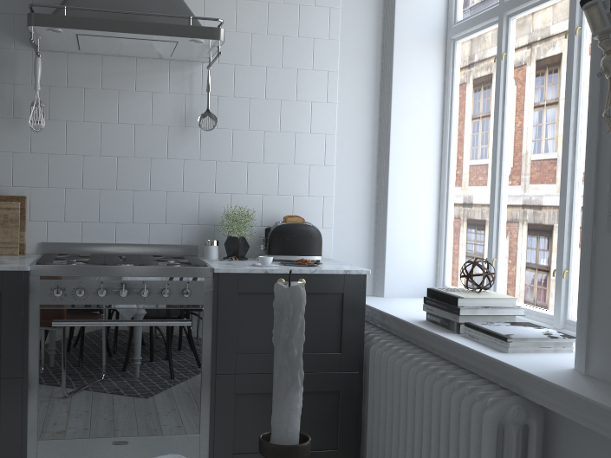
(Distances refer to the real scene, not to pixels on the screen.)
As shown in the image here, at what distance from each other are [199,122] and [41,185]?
2.77 ft

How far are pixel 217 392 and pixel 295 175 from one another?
1.27 meters

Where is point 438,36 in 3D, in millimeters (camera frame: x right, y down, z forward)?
(707, -1028, 4157)

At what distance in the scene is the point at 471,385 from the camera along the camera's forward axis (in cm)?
266

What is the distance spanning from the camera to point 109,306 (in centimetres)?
327

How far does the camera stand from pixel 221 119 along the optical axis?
3.97m

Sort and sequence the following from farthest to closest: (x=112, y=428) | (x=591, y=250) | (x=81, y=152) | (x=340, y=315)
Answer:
(x=81, y=152) > (x=340, y=315) > (x=112, y=428) > (x=591, y=250)

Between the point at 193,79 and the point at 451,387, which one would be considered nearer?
the point at 451,387

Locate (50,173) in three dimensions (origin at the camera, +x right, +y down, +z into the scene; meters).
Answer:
(-1.26, -0.27, 3.76)

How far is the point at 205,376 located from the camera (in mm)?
3393

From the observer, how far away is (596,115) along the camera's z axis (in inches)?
93.4

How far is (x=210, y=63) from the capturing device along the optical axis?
12.4 feet

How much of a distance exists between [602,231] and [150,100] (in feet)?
7.75

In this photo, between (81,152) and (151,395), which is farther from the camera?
(81,152)

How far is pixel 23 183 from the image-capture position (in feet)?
12.2

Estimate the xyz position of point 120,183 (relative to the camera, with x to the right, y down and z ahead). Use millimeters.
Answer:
(-933, -232, 3851)

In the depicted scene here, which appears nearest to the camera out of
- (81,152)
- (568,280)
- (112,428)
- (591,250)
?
(591,250)

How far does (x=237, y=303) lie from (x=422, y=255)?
1229mm

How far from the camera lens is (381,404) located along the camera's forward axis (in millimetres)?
3402

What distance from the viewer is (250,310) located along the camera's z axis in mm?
3431

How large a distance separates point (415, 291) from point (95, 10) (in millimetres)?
2169

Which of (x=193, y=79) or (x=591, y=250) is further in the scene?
(x=193, y=79)

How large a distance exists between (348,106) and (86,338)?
185 centimetres
